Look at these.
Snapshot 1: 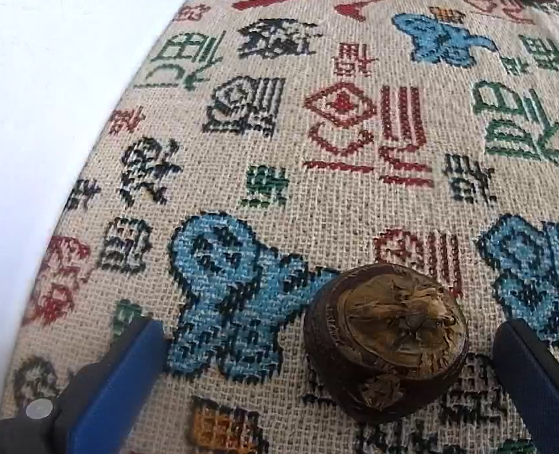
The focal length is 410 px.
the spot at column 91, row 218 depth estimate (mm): 150
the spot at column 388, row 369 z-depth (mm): 86
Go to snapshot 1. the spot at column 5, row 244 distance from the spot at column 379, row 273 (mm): 122
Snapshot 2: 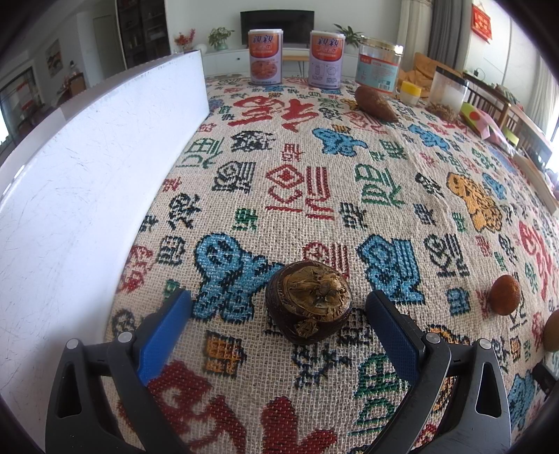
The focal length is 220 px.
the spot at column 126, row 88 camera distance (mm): 95
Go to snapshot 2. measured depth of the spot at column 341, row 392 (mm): 82
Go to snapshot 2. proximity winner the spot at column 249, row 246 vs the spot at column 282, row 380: spot at column 282, row 380
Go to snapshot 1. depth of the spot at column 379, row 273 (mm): 102
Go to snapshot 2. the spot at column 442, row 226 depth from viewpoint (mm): 144
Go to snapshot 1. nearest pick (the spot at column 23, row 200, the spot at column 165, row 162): spot at column 23, row 200
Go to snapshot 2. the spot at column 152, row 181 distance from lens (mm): 156
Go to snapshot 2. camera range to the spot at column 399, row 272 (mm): 123
